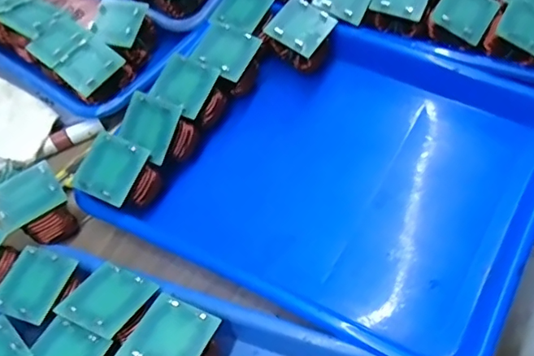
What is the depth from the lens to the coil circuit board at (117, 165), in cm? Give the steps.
Edges: (85, 156), (159, 191)
Real size parallel to the image plane: about 6.2 cm
Size in the image = sqrt((159 - 85)^2 + (191 - 156)^2) = 82 px
Focal length: about 510 px
Distance from the camera = focal length * real size / size in the image = 510 * 6.2 / 82 = 38.6 cm
